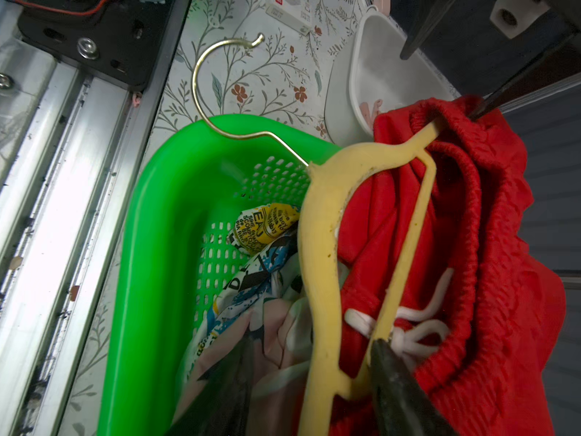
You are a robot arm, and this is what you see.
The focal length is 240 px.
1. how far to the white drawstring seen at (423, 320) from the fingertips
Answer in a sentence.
The gap is 5.4 cm.
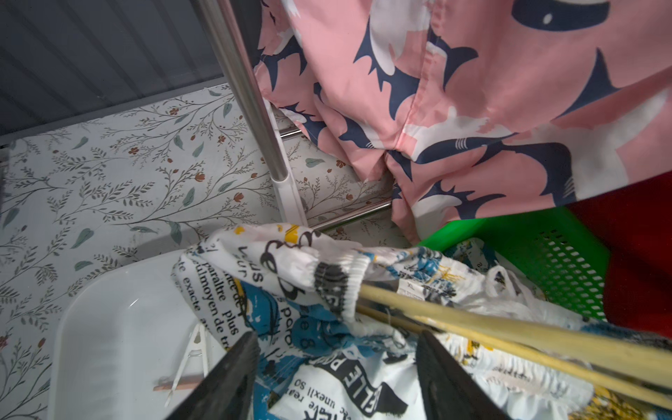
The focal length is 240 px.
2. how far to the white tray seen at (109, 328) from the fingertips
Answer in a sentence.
The gap is 33.8 cm.
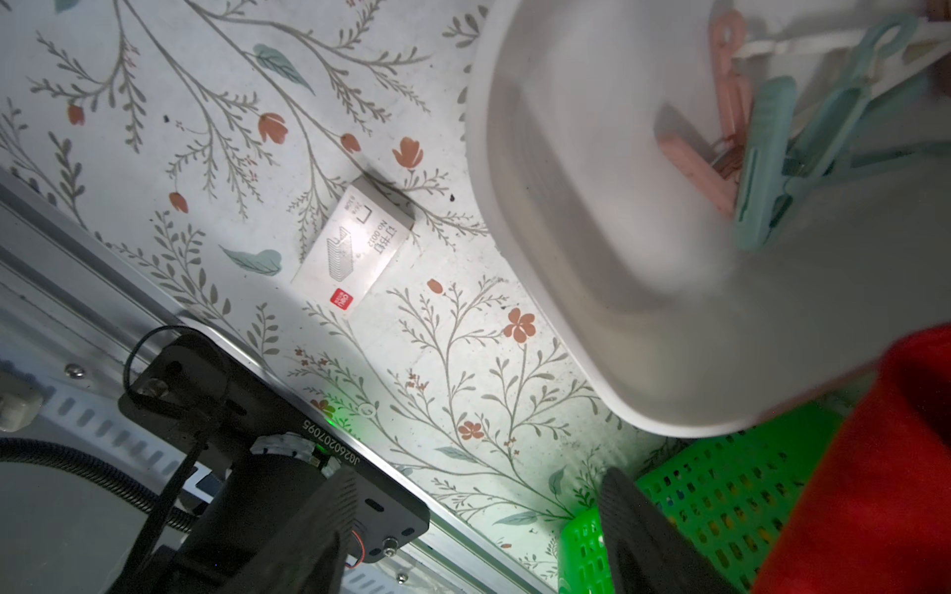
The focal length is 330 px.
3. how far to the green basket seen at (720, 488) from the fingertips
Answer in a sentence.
The gap is 16.5 cm.
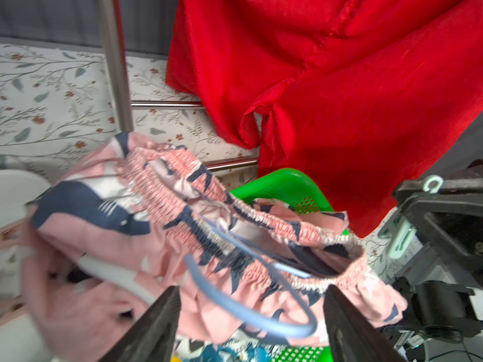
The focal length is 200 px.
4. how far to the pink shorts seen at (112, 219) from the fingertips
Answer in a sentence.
The gap is 13.7 cm.
